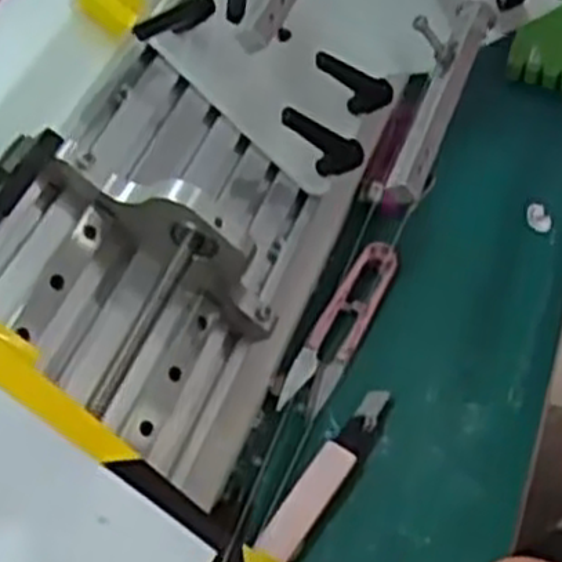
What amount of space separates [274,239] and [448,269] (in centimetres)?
10.0

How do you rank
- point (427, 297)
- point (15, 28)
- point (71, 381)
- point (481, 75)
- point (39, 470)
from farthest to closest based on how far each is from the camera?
point (481, 75) → point (427, 297) → point (15, 28) → point (71, 381) → point (39, 470)

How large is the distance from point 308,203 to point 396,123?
0.120 m

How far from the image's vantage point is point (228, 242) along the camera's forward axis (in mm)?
383

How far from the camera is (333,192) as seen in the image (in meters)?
0.488

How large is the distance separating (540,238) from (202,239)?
21.2 cm

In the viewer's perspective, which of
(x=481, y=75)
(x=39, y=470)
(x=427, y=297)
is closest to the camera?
(x=39, y=470)

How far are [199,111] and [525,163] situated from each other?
0.194 meters

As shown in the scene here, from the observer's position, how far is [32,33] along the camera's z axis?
0.448m

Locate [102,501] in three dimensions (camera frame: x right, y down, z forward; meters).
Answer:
(-0.057, 0.071, 0.332)

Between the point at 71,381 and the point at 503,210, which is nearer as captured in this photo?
the point at 71,381

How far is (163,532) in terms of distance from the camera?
33.6 centimetres

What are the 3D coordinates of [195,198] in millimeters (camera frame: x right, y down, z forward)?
(-32, -32, 377)

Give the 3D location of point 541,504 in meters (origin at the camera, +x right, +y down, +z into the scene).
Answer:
(0.157, 0.133, 0.604)

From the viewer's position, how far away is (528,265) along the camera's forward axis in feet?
1.676

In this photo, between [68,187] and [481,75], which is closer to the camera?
[68,187]

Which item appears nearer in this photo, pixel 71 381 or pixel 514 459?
pixel 71 381

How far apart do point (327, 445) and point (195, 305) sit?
0.087m

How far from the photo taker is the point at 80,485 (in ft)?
1.084

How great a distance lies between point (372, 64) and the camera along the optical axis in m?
0.515

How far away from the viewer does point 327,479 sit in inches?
17.30

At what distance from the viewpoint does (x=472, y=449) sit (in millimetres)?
453

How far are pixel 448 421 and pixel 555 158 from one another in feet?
0.579
